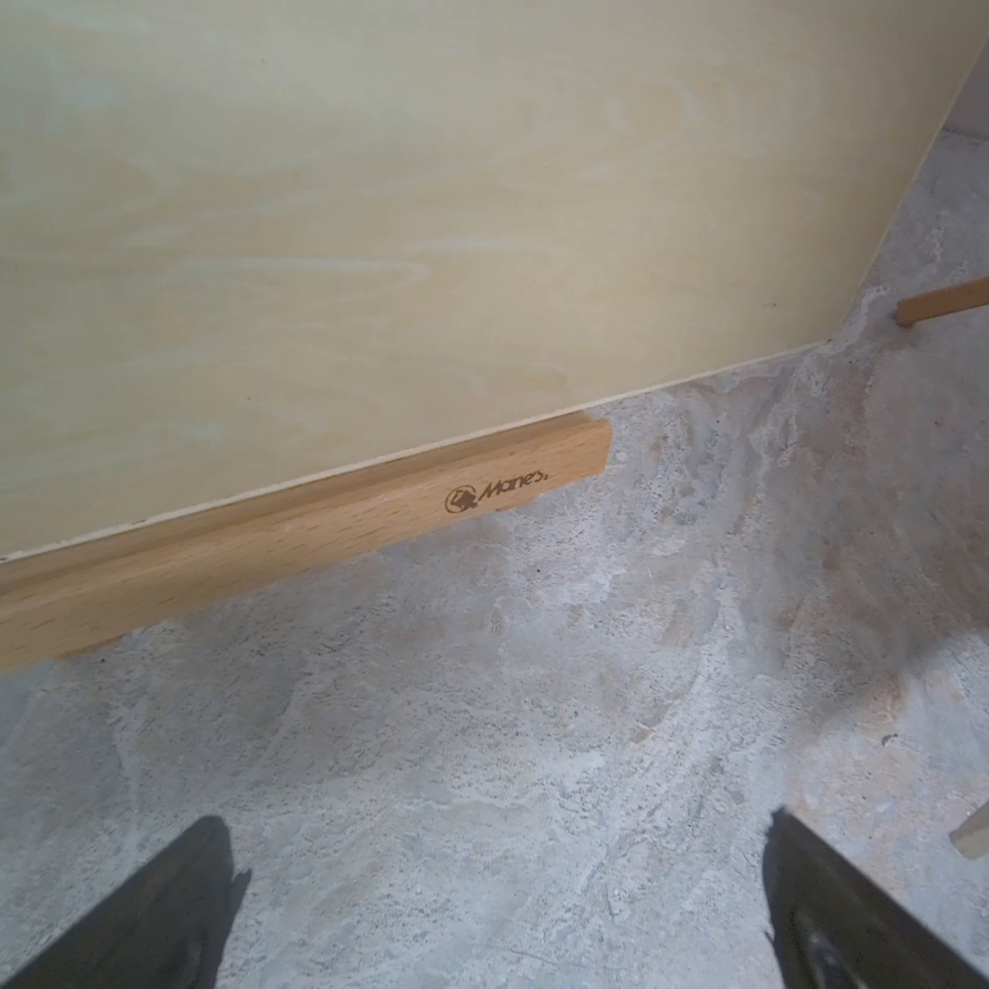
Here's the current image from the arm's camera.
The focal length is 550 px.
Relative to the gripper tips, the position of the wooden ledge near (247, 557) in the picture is higher.
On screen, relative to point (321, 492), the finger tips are lower.
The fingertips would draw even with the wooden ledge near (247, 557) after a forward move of 65 millimeters.
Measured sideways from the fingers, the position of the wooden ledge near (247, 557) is 69 millimeters to the left.
